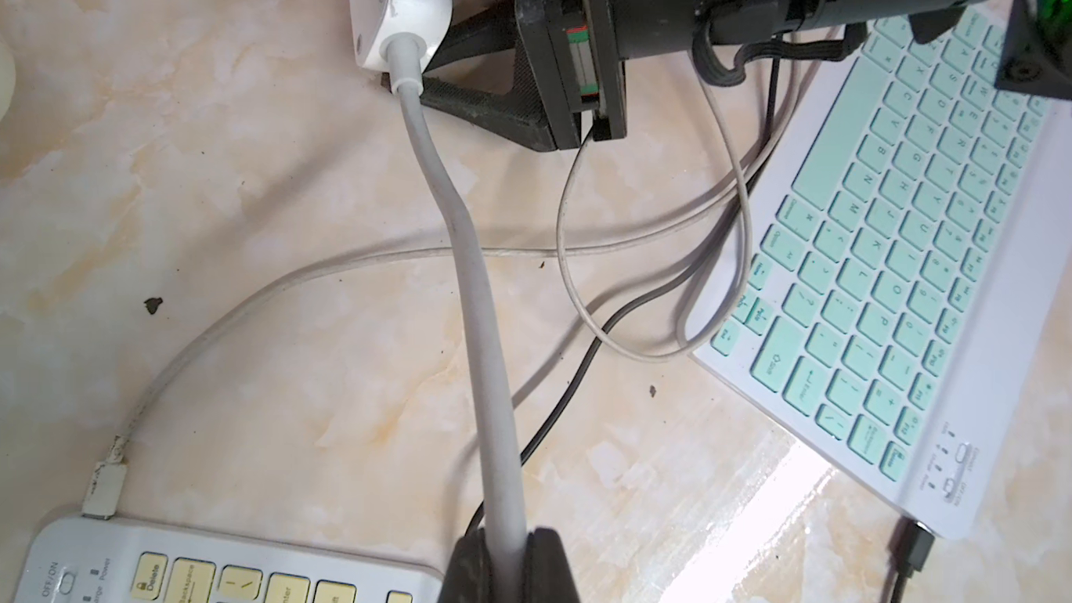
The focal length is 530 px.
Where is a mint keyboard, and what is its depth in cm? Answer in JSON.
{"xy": [881, 237], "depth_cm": 25.3}
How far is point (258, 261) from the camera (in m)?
0.216
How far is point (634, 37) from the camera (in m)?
0.162
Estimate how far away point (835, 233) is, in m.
0.249
